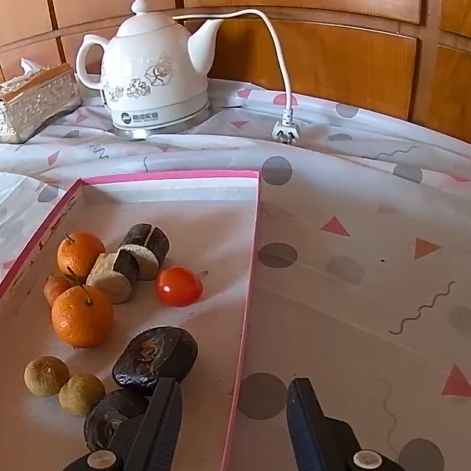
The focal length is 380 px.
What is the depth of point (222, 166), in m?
0.374
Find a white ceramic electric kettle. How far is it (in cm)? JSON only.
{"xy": [151, 81], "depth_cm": 42.3}
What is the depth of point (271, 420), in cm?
20.3
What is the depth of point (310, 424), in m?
0.091
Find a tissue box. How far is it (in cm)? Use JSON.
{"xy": [29, 100], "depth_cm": 53.5}
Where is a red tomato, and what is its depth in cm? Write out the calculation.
Position in the image: (178, 287)
Edges: (155, 286), (202, 286)
Apparent size = 202 - 155 = 47 px
Real size: about 3.1 cm
Distance = focal length * real size / apparent size = 380 * 3.1 / 47 = 25.1 cm
